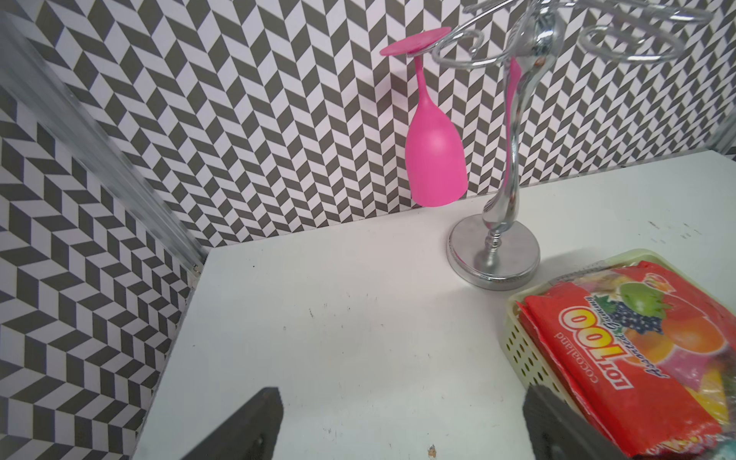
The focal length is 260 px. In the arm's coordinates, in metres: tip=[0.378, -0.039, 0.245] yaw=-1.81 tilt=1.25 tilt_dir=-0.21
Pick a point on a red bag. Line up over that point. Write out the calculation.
Red bag: pixel (634, 336)
Where the gripper would land: below the image
Gap right in the image ≈ 0.206 m
Gap up in the image ≈ 0.076 m
Image right, in the arm's axes = (cos(yaw), sin(yaw)) = (cos(-1.81), sin(-1.81)) = (-0.237, -0.972)
Image up, in the arm's axes = (-sin(yaw), cos(yaw)) = (0.972, -0.237)
Move = gap right × image right + gap up × image up = 0.206 × (-0.237, -0.972) + 0.076 × (0.972, -0.237) = (0.025, -0.218) m
Target = tip + move = (0.378, -0.039) + (0.025, -0.218) = (0.403, -0.257) m
Length of the move = √(0.025² + (-0.218)²) = 0.219 m
Lined up to begin with (within 0.02 m)? 0.219 ≥ 0.02, so no
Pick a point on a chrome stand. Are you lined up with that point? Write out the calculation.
Chrome stand: pixel (492, 245)
Where the gripper would land: below the image
Gap right in the image ≈ 0.146 m
Gap up in the image ≈ 0.256 m
Image right, in the arm's axes = (cos(yaw), sin(yaw)) = (cos(-1.81), sin(-1.81)) = (-0.237, -0.972)
Image up, in the arm's axes = (-sin(yaw), cos(yaw)) = (0.972, -0.237)
Move = gap right × image right + gap up × image up = 0.146 × (-0.237, -0.972) + 0.256 × (0.972, -0.237) = (0.214, -0.203) m
Target = tip + move = (0.378, -0.039) + (0.214, -0.203) = (0.592, -0.242) m
Length of the move = √(0.214² + (-0.203)²) = 0.295 m
Lined up (within 0.02 m)? 0.295 ≥ 0.02, so no
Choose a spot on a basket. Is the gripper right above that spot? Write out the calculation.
Basket: pixel (533, 369)
Where the gripper would land: below the image
Gap right in the image ≈ 0.139 m
Gap up in the image ≈ 0.077 m
Image right, in the arm's axes = (cos(yaw), sin(yaw)) = (cos(-1.81), sin(-1.81)) = (-0.237, -0.972)
Image up, in the arm's axes = (-sin(yaw), cos(yaw)) = (0.972, -0.237)
Move = gap right × image right + gap up × image up = 0.139 × (-0.237, -0.972) + 0.077 × (0.972, -0.237) = (0.042, -0.153) m
Target = tip + move = (0.378, -0.039) + (0.042, -0.153) = (0.420, -0.192) m
Length of the move = √(0.042² + (-0.153)²) = 0.159 m
Lined up (within 0.02 m)? 0.159 ≥ 0.02, so no
